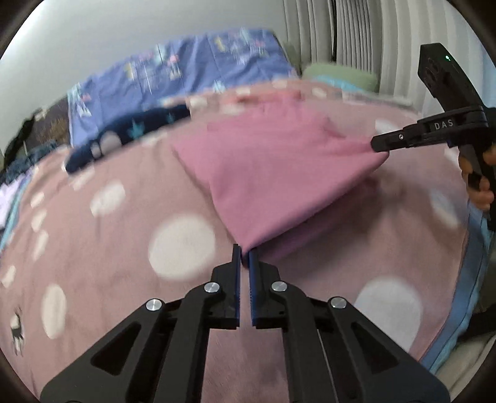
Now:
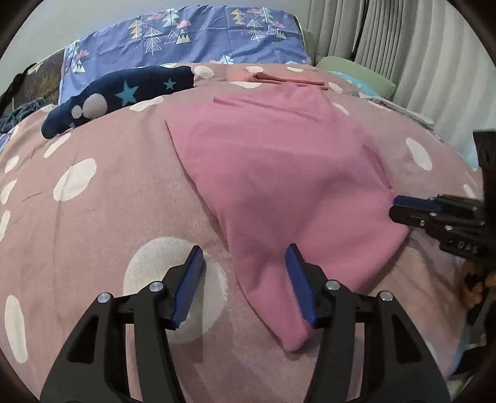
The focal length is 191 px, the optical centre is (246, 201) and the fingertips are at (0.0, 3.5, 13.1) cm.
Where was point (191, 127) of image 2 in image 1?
[193, 149]
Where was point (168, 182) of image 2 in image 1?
[181, 189]
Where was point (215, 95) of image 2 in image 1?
[210, 122]
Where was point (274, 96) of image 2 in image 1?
[260, 114]
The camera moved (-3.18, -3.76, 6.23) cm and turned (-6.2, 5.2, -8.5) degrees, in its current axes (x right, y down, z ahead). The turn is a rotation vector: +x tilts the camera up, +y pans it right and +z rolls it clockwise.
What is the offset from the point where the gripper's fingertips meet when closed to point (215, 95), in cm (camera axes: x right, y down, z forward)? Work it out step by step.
In image 1: (210, 122)
Lens distortion: too large to triangulate
Depth ≈ 28.2 cm
Right of the camera ≈ -5.1 cm
Down from the camera ≈ -17.9 cm
Offset = (right, down, depth) − fingertips = (-5.1, -17.9, 28.2) − (0.0, 3.5, 13.1) = (-5.1, -21.4, 15.1) cm
Between the fingers? no
